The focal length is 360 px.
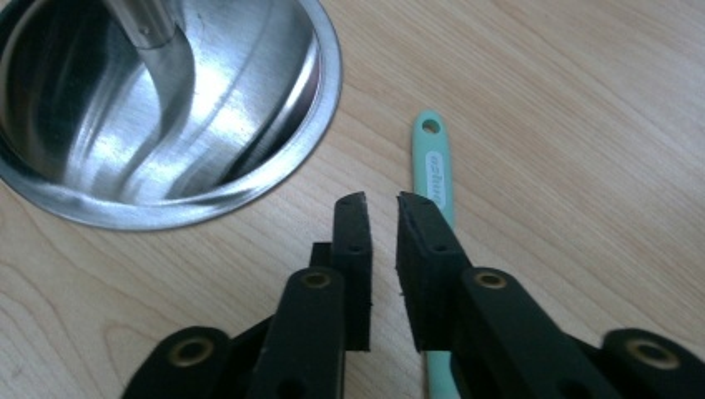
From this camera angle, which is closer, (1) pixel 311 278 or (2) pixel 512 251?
(1) pixel 311 278

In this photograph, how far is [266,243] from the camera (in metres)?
0.134

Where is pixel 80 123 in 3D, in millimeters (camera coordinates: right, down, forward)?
(-107, -30, 142)

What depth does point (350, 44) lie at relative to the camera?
0.553 feet

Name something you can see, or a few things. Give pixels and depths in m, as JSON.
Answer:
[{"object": "mint-green handle", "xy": [433, 170], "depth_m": 0.142}]

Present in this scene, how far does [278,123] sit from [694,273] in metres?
0.179

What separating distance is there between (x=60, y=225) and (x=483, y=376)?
0.146 metres

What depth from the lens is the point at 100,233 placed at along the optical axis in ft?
0.424

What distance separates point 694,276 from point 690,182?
4.4cm

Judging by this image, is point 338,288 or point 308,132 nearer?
point 338,288

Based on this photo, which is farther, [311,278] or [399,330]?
[399,330]

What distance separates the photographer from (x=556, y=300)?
0.137 metres

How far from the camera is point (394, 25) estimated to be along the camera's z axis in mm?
175

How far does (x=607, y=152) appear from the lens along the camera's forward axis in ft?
0.529

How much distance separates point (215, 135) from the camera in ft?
0.474

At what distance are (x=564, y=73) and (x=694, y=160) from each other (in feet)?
0.227

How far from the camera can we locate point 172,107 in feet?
0.480

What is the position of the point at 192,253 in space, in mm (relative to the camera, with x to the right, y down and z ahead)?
(-58, 20, 130)
